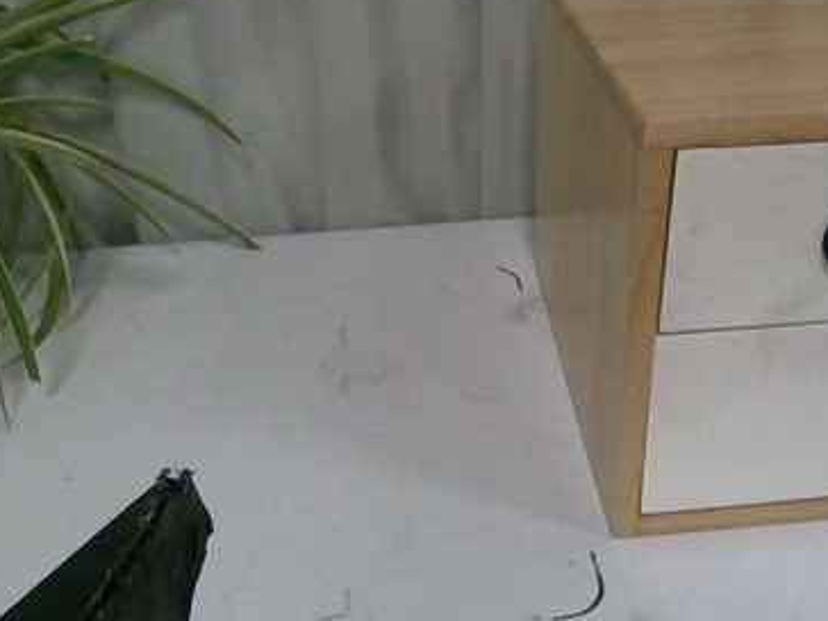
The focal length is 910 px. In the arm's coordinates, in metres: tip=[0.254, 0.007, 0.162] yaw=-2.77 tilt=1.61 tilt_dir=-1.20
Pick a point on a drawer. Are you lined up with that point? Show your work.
Drawer: at (758, 228)
Going straight down, the gripper lands: below the picture
Gap right in the picture ≈ 0.109 m
Gap up in the picture ≈ 0.236 m
Picture right, in the arm's axes = (cos(yaw), sin(yaw)) = (cos(-2.77), sin(-2.77)) = (-0.932, -0.363)
Picture up, in the arm's axes = (-sin(yaw), cos(yaw)) = (0.363, -0.932)
Move = gap right × picture right + gap up × picture up = 0.109 × (-0.932, -0.363) + 0.236 × (0.363, -0.932) = (-0.016, -0.260) m
Goal = tip + move = (0.254, 0.007) + (-0.016, -0.260) = (0.238, -0.253) m
Length of the move = √((-0.016)² + (-0.260)²) = 0.260 m
Lined up (within 0.02 m)? 0.260 ≥ 0.02, so no
